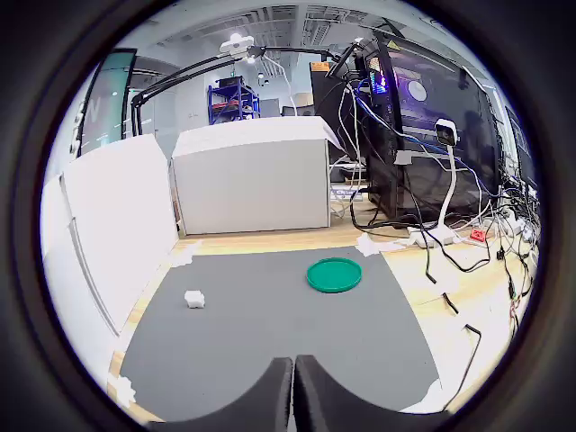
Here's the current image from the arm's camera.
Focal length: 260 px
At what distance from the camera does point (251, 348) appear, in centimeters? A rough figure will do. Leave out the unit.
26

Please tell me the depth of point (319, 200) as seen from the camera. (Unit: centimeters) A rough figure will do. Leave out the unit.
53

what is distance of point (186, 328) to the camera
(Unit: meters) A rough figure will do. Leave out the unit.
0.29

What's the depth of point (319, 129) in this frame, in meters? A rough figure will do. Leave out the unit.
0.49

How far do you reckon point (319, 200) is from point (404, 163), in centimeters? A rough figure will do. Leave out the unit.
20

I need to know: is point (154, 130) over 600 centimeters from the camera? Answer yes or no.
no

